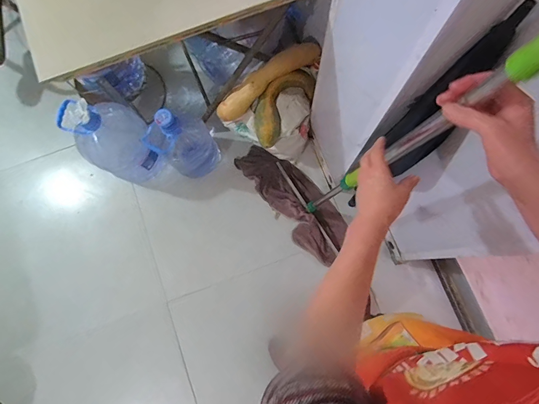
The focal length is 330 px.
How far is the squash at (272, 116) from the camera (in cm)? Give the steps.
Opposite edges: (312, 75), (256, 136)
True size ≈ 32.6 cm
Apparent size = √((312 - 256)² + (136 - 75)²) = 83 px
Distance from the camera = focal length × true size / apparent size = 330 × 32.6 / 83 = 129.6 cm
